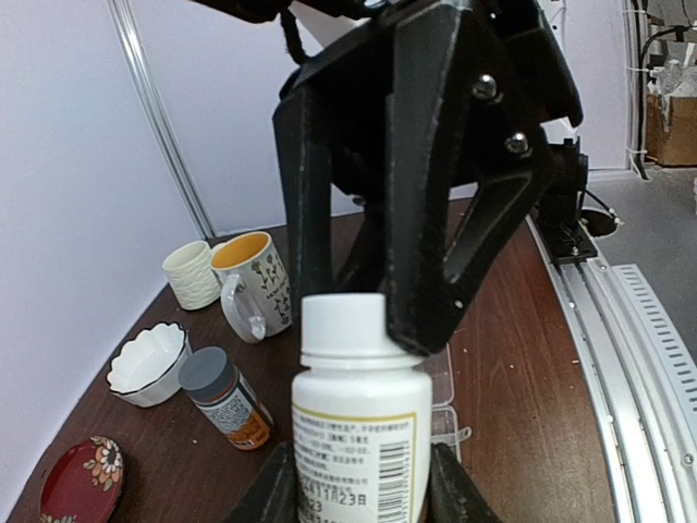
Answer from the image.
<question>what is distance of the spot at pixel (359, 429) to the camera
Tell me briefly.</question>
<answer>Somewhere near 0.069 m.</answer>
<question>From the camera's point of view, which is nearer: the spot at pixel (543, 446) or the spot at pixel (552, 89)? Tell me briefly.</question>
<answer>That would be the spot at pixel (552, 89).</answer>
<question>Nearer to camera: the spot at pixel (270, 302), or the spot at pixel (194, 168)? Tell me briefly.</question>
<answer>The spot at pixel (270, 302).</answer>
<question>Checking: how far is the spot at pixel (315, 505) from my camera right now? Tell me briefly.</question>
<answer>I'd estimate 0.066 m.</answer>
